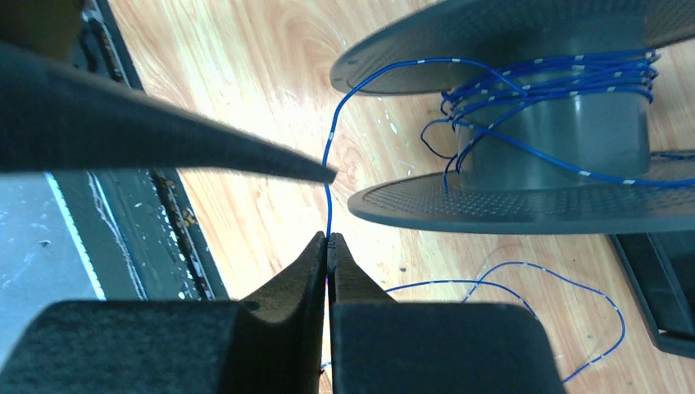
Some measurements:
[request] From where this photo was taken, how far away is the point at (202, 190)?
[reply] 13.5 inches.
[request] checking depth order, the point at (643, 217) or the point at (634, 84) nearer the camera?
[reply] The point at (643, 217).
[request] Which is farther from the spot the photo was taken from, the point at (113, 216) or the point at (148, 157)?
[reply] The point at (113, 216).
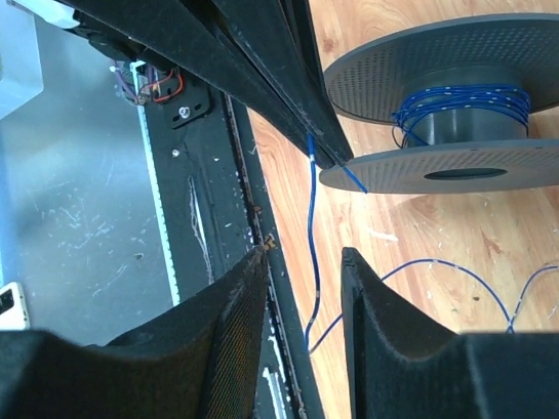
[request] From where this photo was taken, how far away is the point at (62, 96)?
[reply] 27.2 inches.
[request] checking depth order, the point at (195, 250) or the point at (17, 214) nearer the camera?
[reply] The point at (195, 250).
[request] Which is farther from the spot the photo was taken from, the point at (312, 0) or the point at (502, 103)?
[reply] The point at (312, 0).
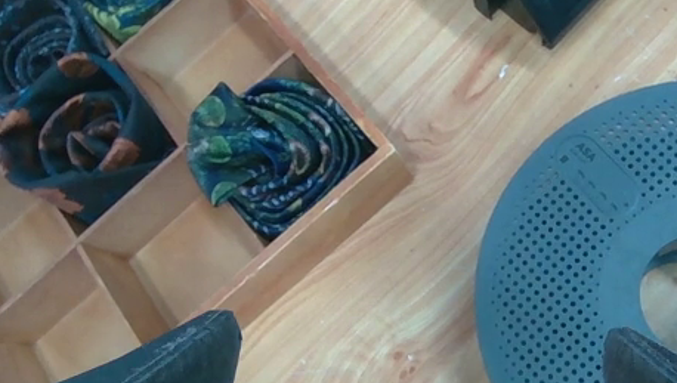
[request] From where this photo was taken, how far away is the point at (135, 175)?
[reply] 14.9 inches.
